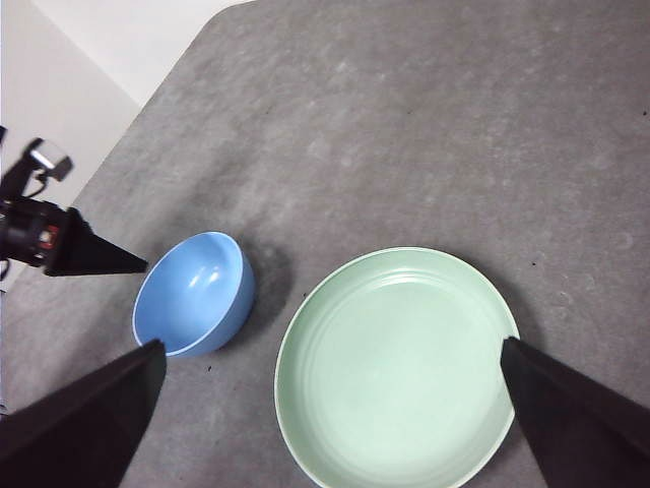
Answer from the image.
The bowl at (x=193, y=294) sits 20 inches from the camera.
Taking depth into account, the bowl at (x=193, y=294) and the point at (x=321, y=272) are 6 inches apart.
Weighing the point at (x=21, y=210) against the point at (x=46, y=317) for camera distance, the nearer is the point at (x=21, y=210).
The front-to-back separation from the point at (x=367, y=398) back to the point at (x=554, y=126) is 2 inches.
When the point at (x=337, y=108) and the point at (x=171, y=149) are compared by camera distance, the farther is the point at (x=171, y=149).
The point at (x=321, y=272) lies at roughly 18 inches from the camera.
